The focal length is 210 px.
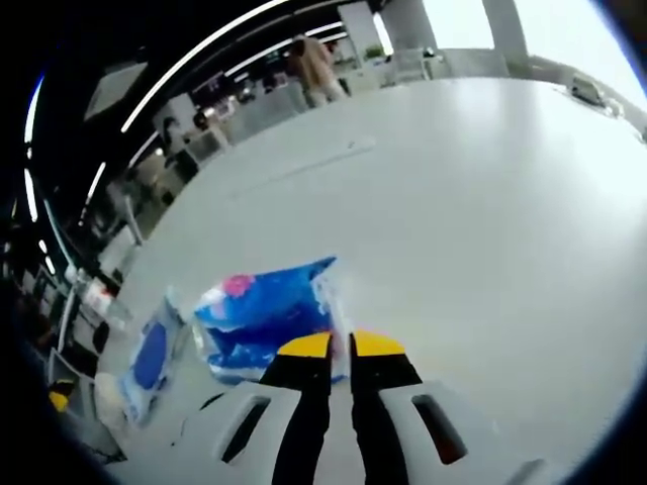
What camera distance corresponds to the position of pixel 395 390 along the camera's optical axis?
56 mm

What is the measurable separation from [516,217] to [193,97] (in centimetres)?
403.9

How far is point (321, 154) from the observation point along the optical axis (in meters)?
0.383

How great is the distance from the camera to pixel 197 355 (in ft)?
0.554

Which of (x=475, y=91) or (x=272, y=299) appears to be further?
(x=475, y=91)

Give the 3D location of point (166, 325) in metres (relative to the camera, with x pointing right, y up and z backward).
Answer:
(-0.217, -0.115, -0.198)

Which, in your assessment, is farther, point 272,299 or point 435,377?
point 272,299

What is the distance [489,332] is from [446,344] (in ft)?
0.106

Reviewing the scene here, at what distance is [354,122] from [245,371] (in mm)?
515

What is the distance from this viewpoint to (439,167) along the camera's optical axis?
0.785 feet

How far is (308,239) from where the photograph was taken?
0.755ft

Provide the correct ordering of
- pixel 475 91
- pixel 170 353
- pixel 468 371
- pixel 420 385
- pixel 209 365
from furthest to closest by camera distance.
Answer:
pixel 475 91, pixel 170 353, pixel 209 365, pixel 468 371, pixel 420 385

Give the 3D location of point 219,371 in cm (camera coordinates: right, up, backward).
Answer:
(-10.0, -11.8, -14.3)

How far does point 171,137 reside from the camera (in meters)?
2.429

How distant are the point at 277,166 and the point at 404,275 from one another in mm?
361

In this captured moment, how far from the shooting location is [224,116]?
270.2cm

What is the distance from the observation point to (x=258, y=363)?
143 mm

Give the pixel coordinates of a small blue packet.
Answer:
[266,312]
